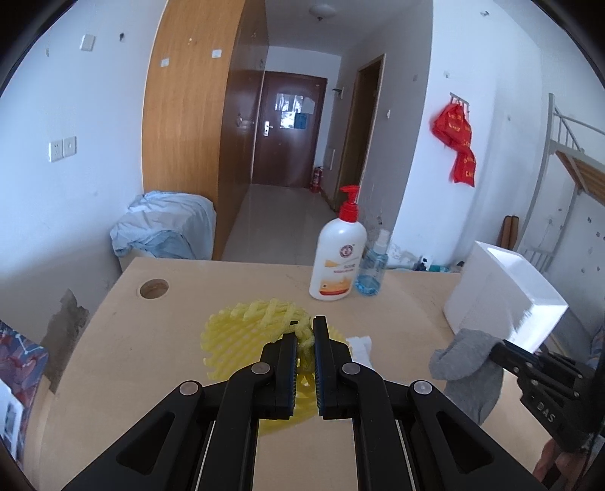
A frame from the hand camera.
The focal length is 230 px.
Question: Give the depth of point (143, 122) relative to the camera. Tell me briefly.
Answer: Depth: 104.4 cm.

Question: Let me know how far beyond point (225, 399) point (269, 111) sits along the viewing direction. Tell me briefly.
Answer: Point (269, 111) is 305.9 cm farther back.

Question: Need depth of point (485, 163) from the camera. Tell me briefly.
Answer: It's roughly 134.7 cm from the lens.

Question: i need the depth for point (245, 354)
Tell me briefly.
Answer: It's about 12.2 cm away.

Question: How much distance separates the camera from point (215, 333)? Tell me briefly.
Answer: Point (215, 333) sits about 13.0 cm away.

Question: camera to point (234, 249) distance pls
Tell me briefly.
Answer: Roughly 192.2 cm from the viewpoint.

Question: Could you tell me how far apart point (245, 354) and point (485, 163) really are? Tell me briefly.
Answer: 214.4 cm

Question: Distance of point (234, 249) relative to point (269, 111)? Tell me briefly.
Answer: ~260.9 cm

